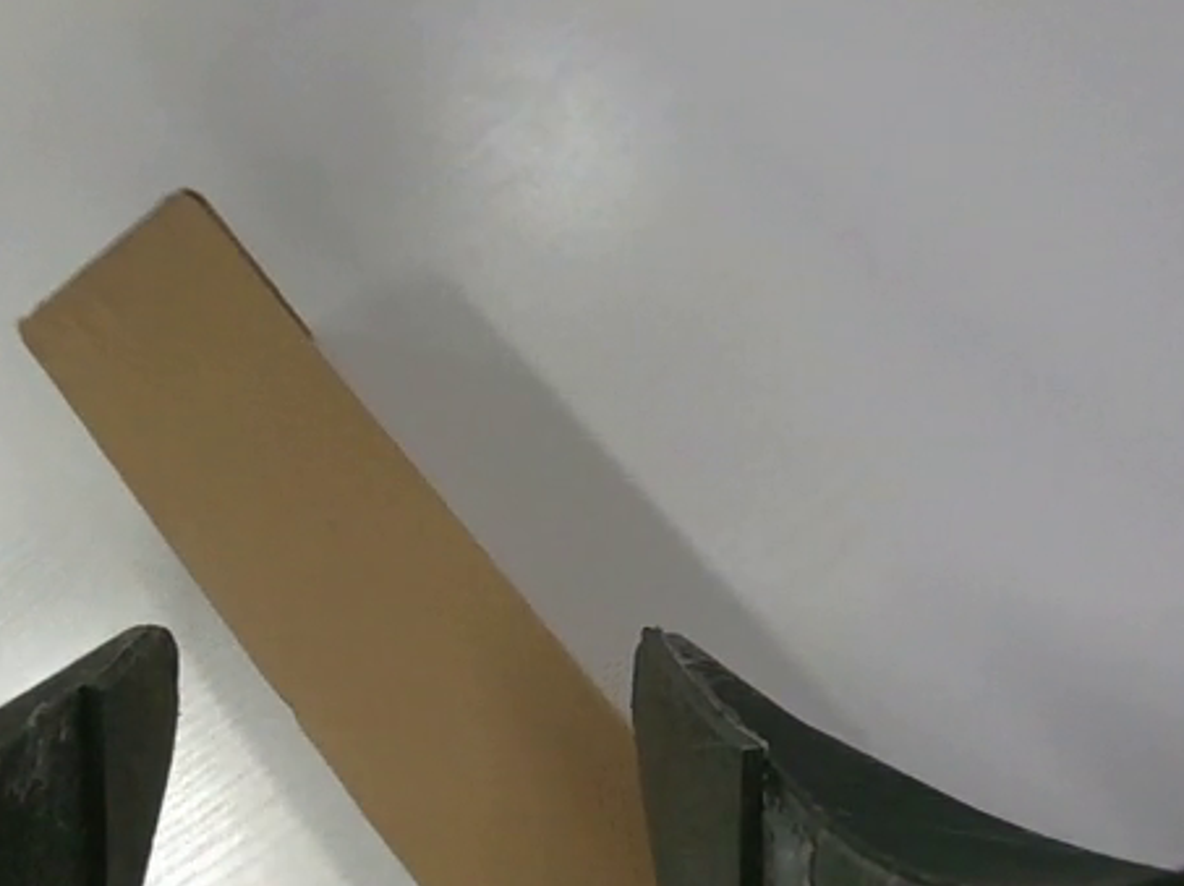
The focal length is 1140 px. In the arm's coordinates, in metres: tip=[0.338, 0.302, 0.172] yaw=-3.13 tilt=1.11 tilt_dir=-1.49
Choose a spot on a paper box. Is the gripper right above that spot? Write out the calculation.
Paper box: pixel (364, 652)
Where the gripper would land: (477, 700)
Error right in the picture: about -0.022 m
Error up in the picture: about 0.009 m
Picture right, in the arm's axes = (cos(yaw), sin(yaw)) = (cos(-3.13), sin(-3.13)) = (-1.000, -0.012)
Picture up, in the arm's axes = (-sin(yaw), cos(yaw)) = (0.012, -1.000)
Move = error right * picture right + error up * picture up = -0.022 * (-1.000, -0.012) + 0.009 * (0.012, -1.000) = (0.022, -0.009) m
Target = tip + move = (0.338, 0.302) + (0.022, -0.009) = (0.360, 0.293) m
Distance to move = sqrt(0.022^2 + (-0.009)^2) = 0.024 m
Lined up (within 0.02 m)? 0.024 >= 0.02, so no
